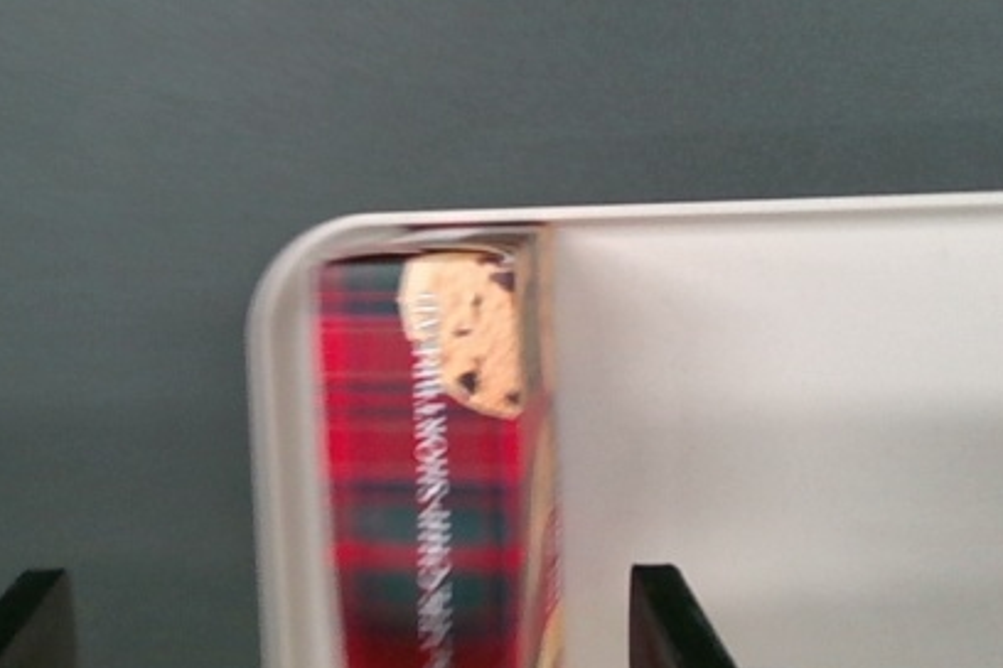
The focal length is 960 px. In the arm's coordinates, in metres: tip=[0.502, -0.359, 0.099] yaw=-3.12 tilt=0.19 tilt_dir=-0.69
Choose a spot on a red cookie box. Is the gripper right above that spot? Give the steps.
Red cookie box: at (443, 551)
Where the gripper would land: (353, 555)
Gap right in the picture ≈ 0.016 m
Gap up in the picture ≈ 0.002 m
Picture right, in the arm's axes = (cos(yaw), sin(yaw)) = (cos(-3.12), sin(-3.12)) = (-1.000, -0.022)
Picture up, in the arm's axes = (-sin(yaw), cos(yaw)) = (0.022, -1.000)
Move = gap right × picture right + gap up × picture up = 0.016 × (-1.000, -0.022) + 0.002 × (0.022, -1.000) = (-0.016, -0.002) m
Target = tip + move = (0.502, -0.359) + (-0.016, -0.002) = (0.486, -0.361) m
Distance to move = √((-0.016)² + (-0.002)²) = 0.016 m
Lined up (within 0.02 m)? 0.016 < 0.02, so yes
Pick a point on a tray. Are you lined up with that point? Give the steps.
Tray: at (849, 401)
Where the gripper would land: (353, 555)
Gap right in the picture ≈ 0.109 m
Gap up in the picture ≈ 0.014 m
Picture right, in the arm's axes = (cos(yaw), sin(yaw)) = (cos(-3.12), sin(-3.12)) = (-1.000, -0.022)
Picture up, in the arm's axes = (-sin(yaw), cos(yaw)) = (0.022, -1.000)
Move = gap right × picture right + gap up × picture up = 0.109 × (-1.000, -0.022) + 0.014 × (0.022, -1.000) = (-0.109, -0.016) m
Target = tip + move = (0.502, -0.359) + (-0.109, -0.016) = (0.393, -0.375) m
Distance to move = √((-0.109)² + (-0.016)²) = 0.110 m
Lined up (within 0.02 m)? 0.110 ≥ 0.02, so no
